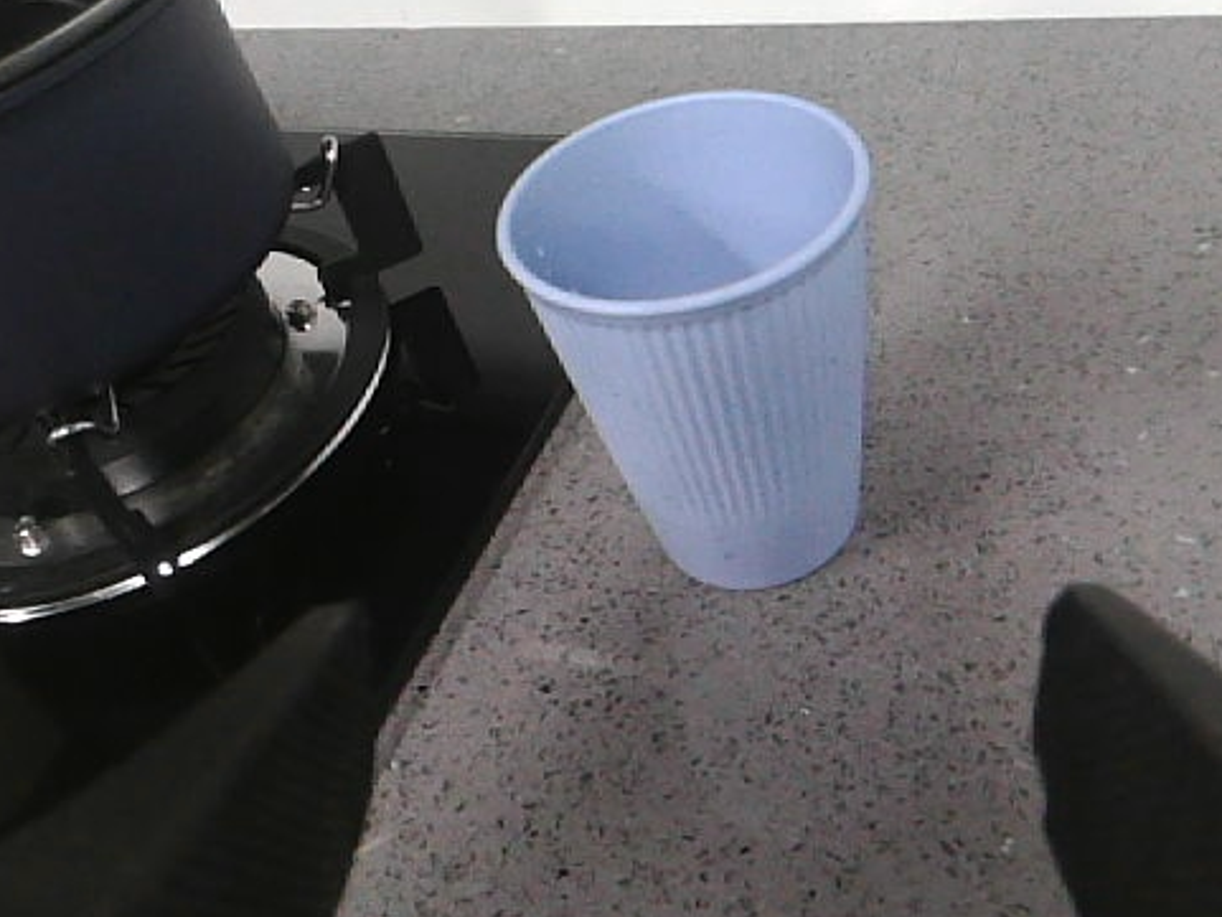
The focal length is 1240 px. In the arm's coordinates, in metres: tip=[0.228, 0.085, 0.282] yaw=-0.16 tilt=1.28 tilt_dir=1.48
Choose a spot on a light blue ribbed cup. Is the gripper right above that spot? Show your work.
Light blue ribbed cup: pixel (705, 334)
Spot straight below the gripper: below the picture
Offset right in the picture: about -0.012 m
Offset up in the picture: about 0.122 m
Picture right, in the arm's axes = (cos(yaw), sin(yaw)) = (cos(-0.16), sin(-0.16)) = (0.987, -0.159)
Picture up, in the arm's axes = (-sin(yaw), cos(yaw)) = (0.159, 0.987)
Move = offset right * picture right + offset up * picture up = -0.012 * (0.987, -0.159) + 0.122 * (0.159, 0.987) = (0.008, 0.122) m
Target = tip + move = (0.228, 0.085) + (0.008, 0.122) = (0.236, 0.207) m
Distance to move = sqrt(0.008^2 + 0.122^2) = 0.122 m
Lined up (within 0.02 m)? 0.122 >= 0.02, so no
